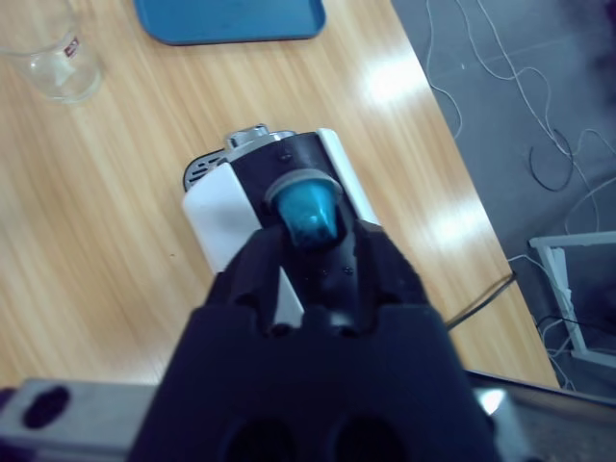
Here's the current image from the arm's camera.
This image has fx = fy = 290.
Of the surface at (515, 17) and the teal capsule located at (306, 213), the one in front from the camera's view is the teal capsule located at (306, 213).
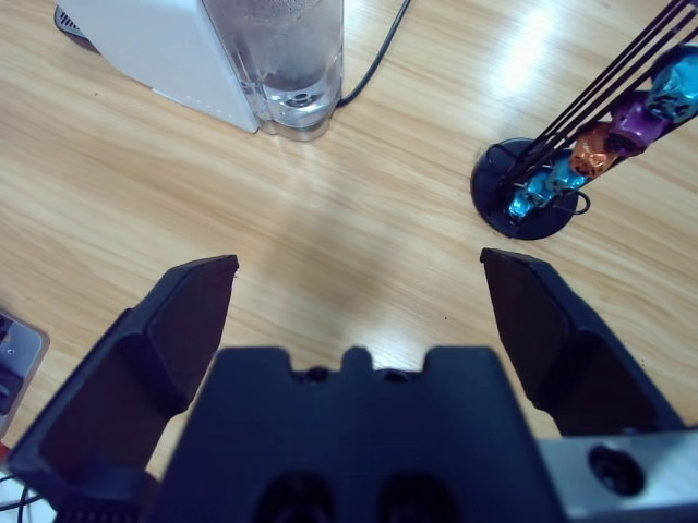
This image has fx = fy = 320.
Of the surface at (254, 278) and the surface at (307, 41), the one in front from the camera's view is the surface at (307, 41).
